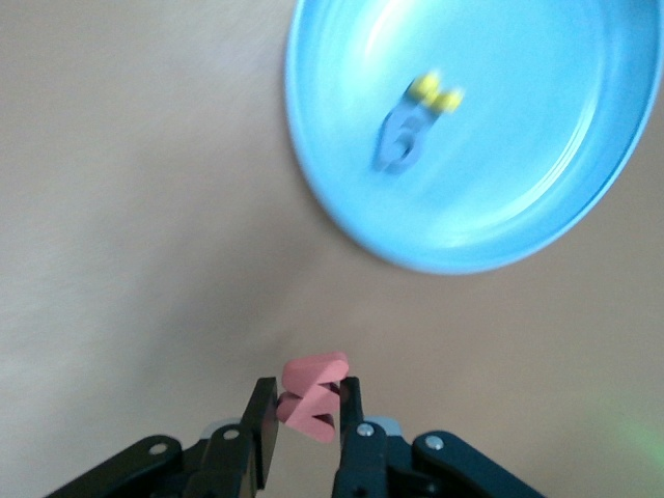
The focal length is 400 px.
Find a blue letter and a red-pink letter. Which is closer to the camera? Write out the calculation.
Blue letter: pixel (403, 136), depth ≈ 21.6 cm
Red-pink letter: pixel (311, 398), depth ≈ 14.7 cm
Depths: 14.7 < 21.6
Closer: red-pink letter
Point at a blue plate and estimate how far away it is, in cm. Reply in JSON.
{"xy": [540, 209], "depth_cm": 23.9}
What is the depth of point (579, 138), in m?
0.23
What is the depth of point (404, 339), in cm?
26.6
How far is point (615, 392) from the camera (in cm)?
31.8
